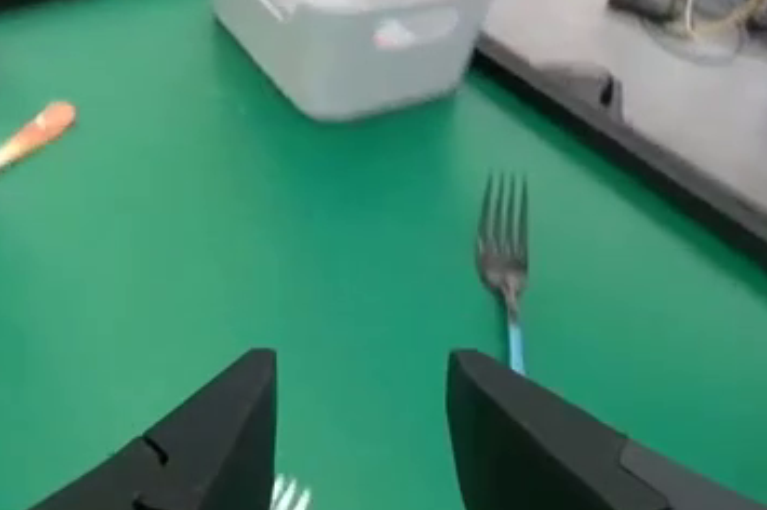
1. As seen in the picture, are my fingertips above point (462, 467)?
yes
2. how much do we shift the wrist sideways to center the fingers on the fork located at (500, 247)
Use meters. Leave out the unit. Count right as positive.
+0.095
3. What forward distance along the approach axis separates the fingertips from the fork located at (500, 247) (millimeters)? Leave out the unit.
258
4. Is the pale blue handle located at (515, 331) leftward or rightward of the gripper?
right
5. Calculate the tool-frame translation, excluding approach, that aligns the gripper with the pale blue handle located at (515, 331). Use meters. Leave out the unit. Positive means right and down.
[+0.090, +0.093]
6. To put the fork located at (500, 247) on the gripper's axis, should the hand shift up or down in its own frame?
down
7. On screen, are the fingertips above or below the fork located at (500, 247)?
below
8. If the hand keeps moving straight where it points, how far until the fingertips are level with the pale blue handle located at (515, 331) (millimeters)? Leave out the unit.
205
